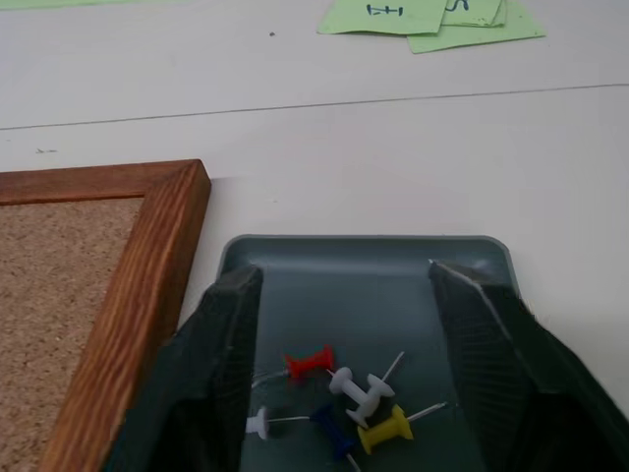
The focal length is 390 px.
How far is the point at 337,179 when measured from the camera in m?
0.169

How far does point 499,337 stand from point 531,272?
7.8 cm

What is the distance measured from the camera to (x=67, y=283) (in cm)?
13.1

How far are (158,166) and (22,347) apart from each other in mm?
80

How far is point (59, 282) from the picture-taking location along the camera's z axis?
0.131 metres

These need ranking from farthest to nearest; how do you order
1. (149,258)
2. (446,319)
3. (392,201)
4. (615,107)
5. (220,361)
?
(615,107) > (392,201) > (149,258) > (446,319) > (220,361)

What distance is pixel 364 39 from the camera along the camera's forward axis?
0.805 feet

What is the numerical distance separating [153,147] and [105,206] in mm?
55

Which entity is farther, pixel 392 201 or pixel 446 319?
pixel 392 201

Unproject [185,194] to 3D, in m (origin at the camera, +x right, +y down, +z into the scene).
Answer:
(-0.047, -0.017, 0.148)

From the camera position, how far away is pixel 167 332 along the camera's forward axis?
12.2 cm

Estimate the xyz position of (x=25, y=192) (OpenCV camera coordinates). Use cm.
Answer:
(-11.8, -1.9, 16.0)

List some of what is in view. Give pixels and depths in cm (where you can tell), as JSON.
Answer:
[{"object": "small flat dark-grey square tray", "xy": [365, 252]}, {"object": "loose plastic-headed pushpins", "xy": [338, 387], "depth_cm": 11.1}]

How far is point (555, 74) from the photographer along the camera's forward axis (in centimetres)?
20.4

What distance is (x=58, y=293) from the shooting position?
0.129m

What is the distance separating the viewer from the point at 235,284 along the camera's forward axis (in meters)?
0.090

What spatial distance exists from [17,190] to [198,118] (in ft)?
0.295
